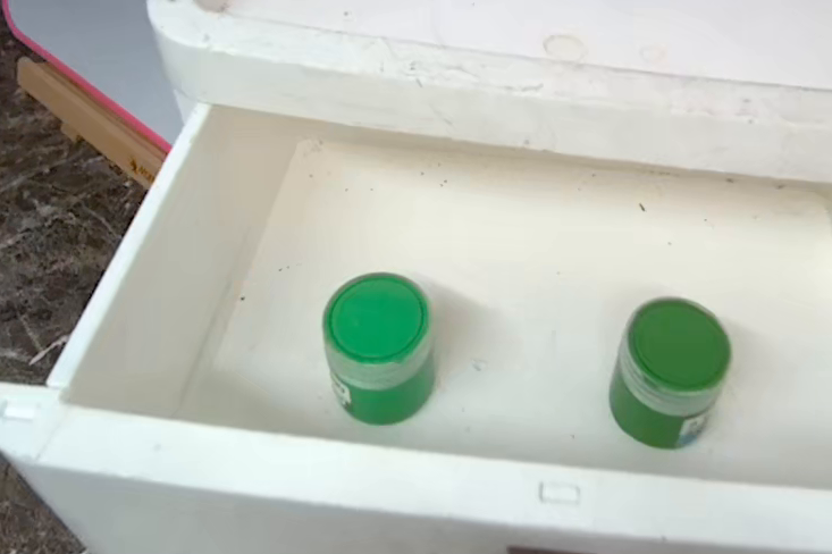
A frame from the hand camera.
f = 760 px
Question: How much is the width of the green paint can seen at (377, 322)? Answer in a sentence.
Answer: In reality, the green paint can seen at (377, 322) is 1.2 inches wide.

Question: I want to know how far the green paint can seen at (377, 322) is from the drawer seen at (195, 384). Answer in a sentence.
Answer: The segment joining the green paint can seen at (377, 322) and the drawer seen at (195, 384) has a length of 2.5 inches.

